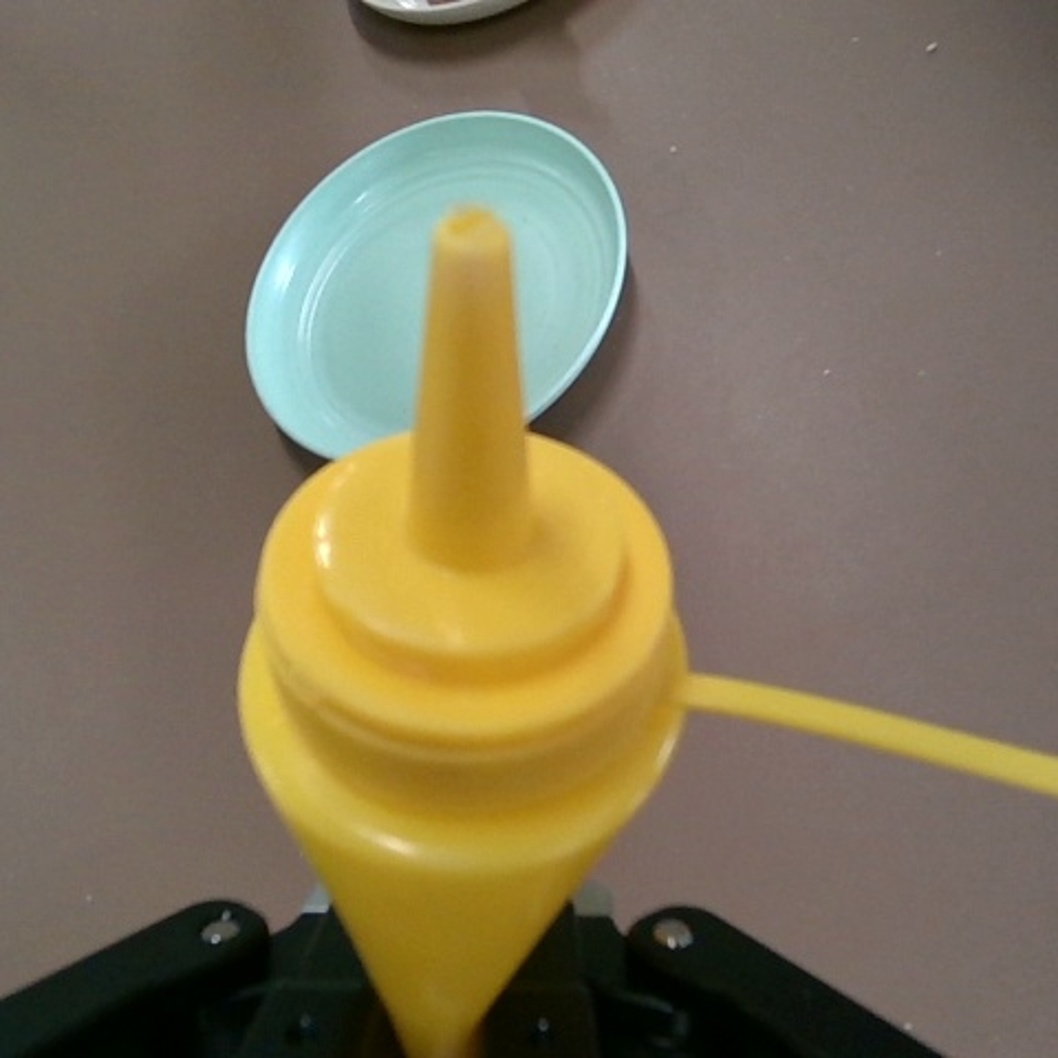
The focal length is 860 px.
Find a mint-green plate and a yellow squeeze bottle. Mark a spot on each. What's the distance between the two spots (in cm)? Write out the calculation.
Mint-green plate: at (336, 318), depth ≈ 44.6 cm
Yellow squeeze bottle: at (463, 666), depth ≈ 8.2 cm
Gap in the image plane ≈ 15.8 cm
Depth gap = 44.6 - 8.2 = 36.4 cm
Total distance = √(gap in the image plane² + depth gap²) = √(15.8² + 36.4²) = 39.7 cm
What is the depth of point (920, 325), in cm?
35.3
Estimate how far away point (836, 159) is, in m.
0.392
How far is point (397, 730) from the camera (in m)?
0.080
